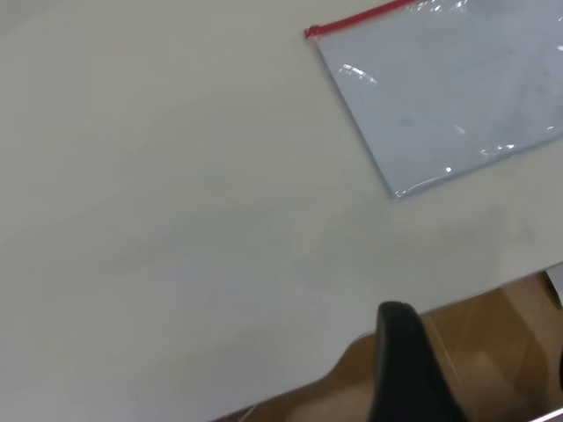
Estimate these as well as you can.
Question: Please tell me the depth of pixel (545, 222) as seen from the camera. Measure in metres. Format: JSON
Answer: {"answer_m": 0.548}

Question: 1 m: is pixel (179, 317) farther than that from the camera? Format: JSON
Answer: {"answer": false}

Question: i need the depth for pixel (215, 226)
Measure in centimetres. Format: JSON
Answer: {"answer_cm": 55.8}

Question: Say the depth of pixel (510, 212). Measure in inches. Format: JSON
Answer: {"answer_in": 21.8}

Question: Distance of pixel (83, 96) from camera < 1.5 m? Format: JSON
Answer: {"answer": true}

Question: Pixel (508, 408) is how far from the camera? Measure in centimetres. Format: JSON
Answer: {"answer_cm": 131.2}

